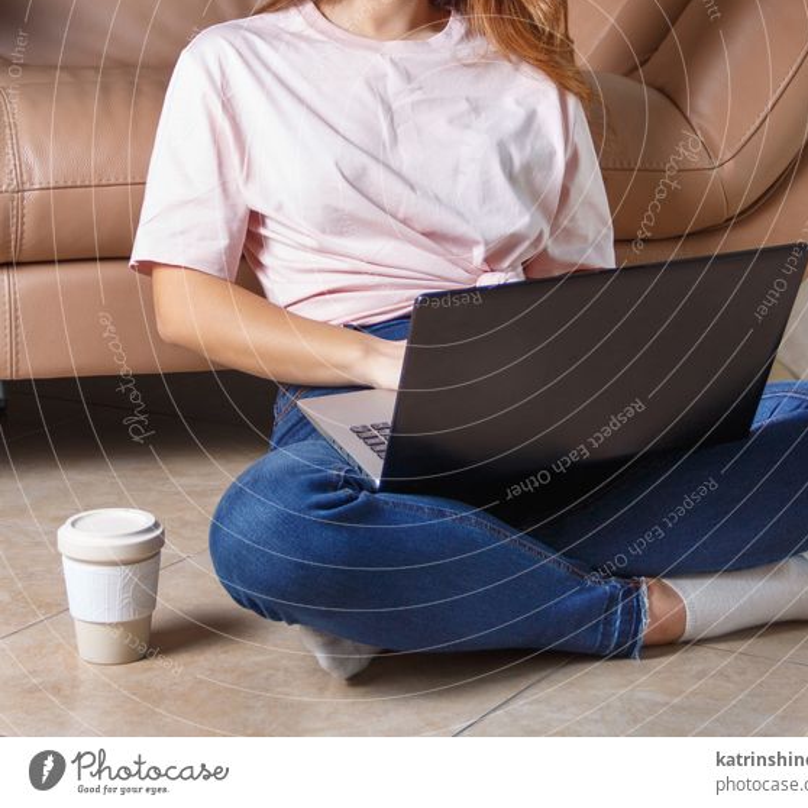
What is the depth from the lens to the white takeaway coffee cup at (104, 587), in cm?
128.5
